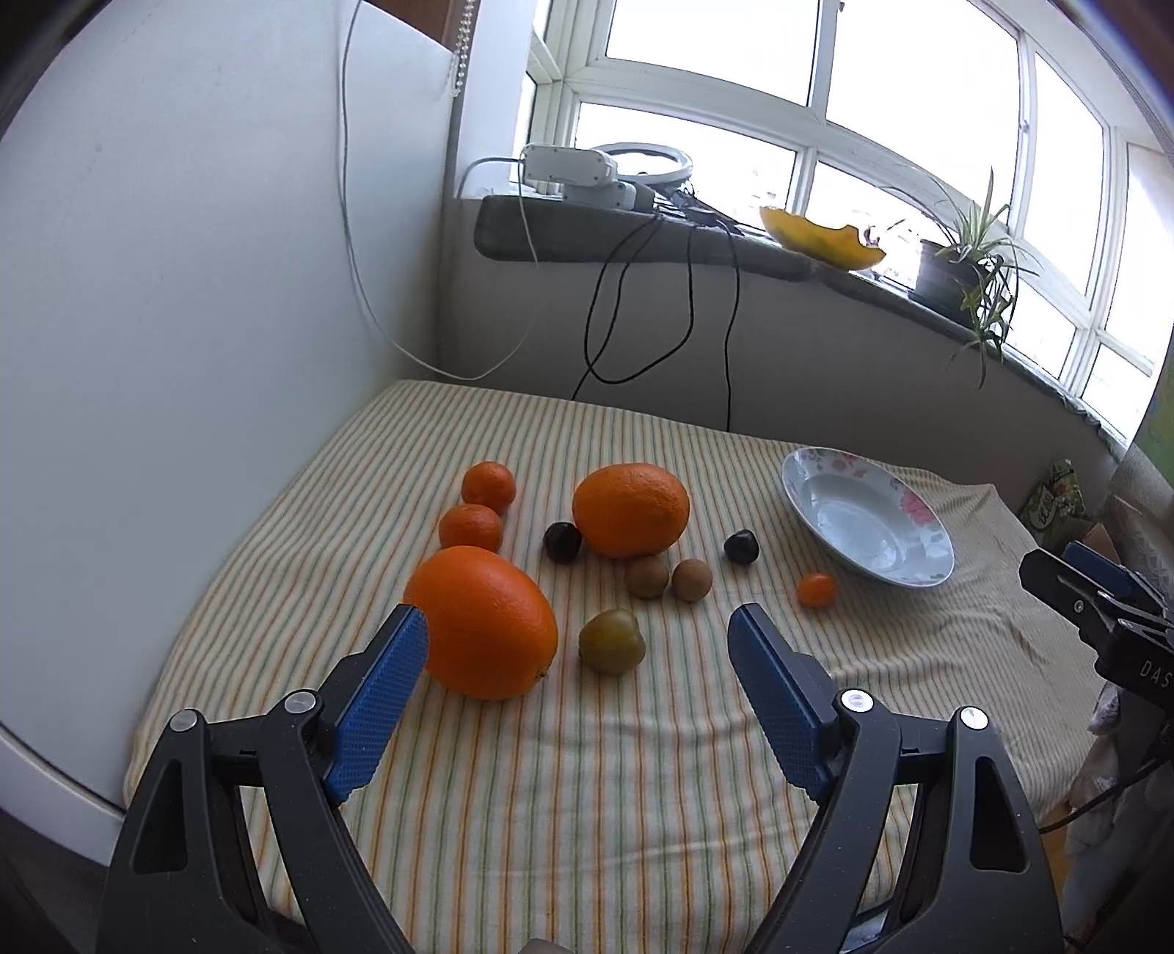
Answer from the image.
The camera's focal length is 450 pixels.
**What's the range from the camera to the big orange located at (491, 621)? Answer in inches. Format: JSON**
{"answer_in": 6.9}

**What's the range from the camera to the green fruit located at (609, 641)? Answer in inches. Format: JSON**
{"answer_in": 8.3}

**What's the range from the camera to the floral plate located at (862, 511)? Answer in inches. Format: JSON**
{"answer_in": 14.2}

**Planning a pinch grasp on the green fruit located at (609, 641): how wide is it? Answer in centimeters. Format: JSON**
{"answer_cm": 3.2}

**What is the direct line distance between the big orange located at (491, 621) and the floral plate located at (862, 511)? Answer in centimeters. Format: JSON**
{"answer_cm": 35.4}

